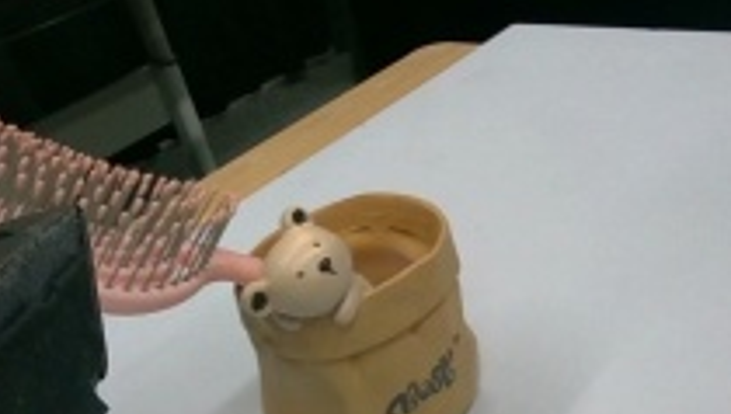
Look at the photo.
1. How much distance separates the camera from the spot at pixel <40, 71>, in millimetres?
1791 mm, roughly.
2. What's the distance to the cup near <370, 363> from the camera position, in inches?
9 in or so.
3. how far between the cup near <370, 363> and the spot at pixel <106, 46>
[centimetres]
It's about 181 cm.
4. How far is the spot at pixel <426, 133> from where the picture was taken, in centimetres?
Somewhere near 52 cm.
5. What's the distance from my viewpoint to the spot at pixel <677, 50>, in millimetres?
Somewhere near 543 mm.
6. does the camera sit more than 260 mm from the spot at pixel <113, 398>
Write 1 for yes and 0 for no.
1
